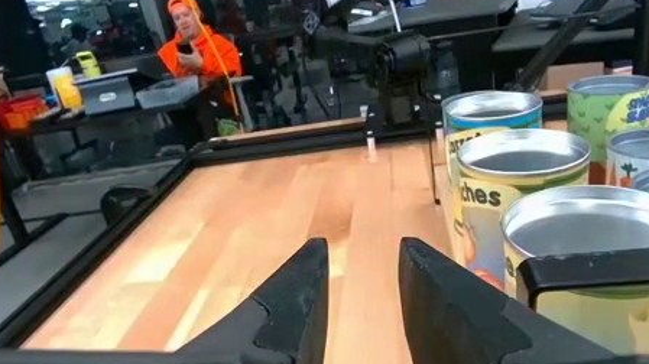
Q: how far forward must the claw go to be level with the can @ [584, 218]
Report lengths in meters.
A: 0.071 m
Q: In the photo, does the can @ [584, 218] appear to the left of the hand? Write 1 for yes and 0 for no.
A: 0
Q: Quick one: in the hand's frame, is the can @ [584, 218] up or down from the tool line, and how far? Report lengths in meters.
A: 0.024 m down
